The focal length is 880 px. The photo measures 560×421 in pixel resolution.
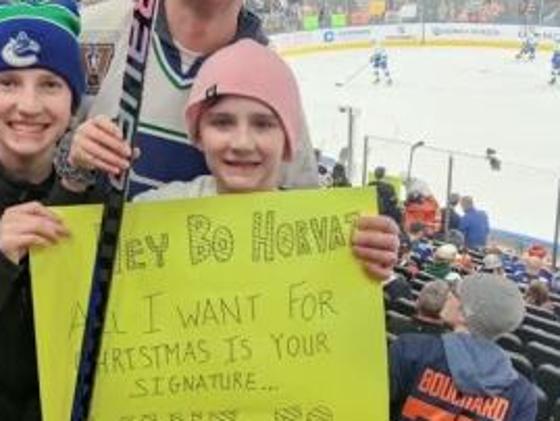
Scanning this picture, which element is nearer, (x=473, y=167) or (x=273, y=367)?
(x=273, y=367)

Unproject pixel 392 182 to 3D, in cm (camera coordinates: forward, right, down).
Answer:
(640, 76, -19)

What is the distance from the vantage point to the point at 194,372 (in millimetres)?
806

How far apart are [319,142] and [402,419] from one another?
26.1 ft

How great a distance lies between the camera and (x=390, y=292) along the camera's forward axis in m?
3.71

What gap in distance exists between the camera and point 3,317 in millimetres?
889

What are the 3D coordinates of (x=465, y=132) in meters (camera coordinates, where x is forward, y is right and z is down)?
(10.95, 2.13, -0.91)

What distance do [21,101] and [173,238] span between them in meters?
0.22

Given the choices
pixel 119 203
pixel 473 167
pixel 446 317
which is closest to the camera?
pixel 119 203

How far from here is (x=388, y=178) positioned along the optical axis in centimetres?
665

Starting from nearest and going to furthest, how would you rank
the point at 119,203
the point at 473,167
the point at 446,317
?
the point at 119,203 < the point at 446,317 < the point at 473,167

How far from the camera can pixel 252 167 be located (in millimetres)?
822

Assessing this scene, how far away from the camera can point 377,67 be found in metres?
13.6

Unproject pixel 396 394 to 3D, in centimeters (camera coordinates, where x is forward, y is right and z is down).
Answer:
(198, 25, 40)

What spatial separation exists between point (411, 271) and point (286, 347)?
4.49 m

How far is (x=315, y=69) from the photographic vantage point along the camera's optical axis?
14057 mm

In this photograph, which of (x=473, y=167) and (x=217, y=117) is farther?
(x=473, y=167)

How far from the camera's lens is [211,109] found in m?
0.82

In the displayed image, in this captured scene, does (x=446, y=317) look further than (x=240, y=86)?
Yes

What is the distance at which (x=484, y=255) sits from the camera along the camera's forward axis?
6.19 metres

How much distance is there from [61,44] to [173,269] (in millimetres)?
253

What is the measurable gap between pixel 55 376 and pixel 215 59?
1.08ft

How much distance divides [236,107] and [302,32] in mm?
13960
